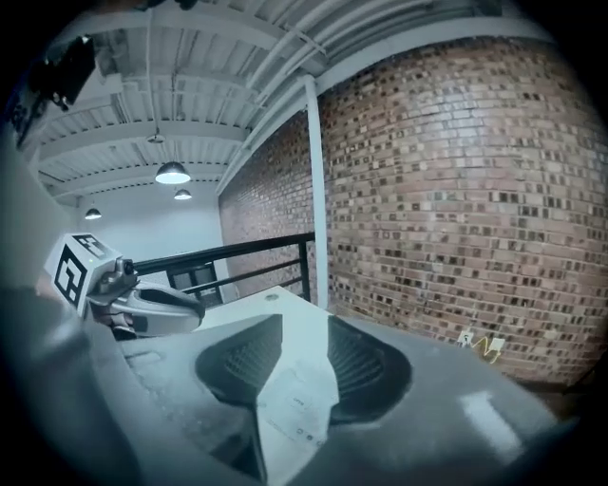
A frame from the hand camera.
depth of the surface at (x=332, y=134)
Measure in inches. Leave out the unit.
40.2
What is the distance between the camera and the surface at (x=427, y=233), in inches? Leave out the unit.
27.0
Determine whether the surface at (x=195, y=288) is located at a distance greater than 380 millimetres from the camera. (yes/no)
Yes
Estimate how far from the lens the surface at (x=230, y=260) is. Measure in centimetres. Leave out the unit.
408.4
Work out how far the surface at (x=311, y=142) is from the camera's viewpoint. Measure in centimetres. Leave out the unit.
99.7
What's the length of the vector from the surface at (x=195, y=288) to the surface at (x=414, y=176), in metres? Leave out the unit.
1.437
